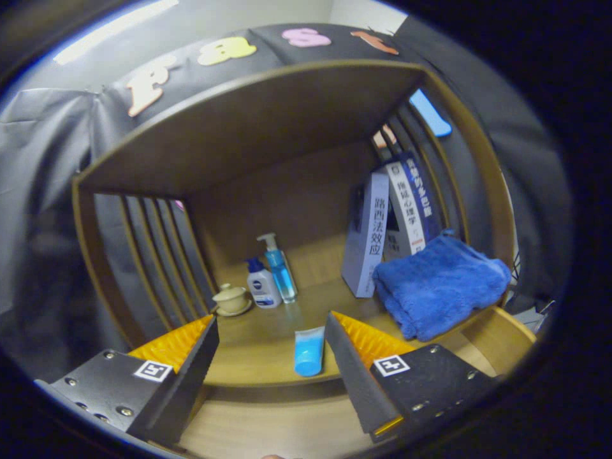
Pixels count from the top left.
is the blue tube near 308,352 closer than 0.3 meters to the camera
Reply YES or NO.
YES
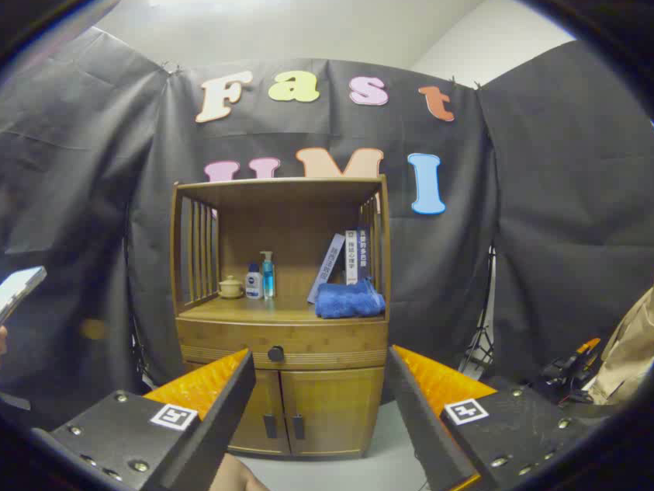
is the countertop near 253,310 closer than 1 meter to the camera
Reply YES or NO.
YES
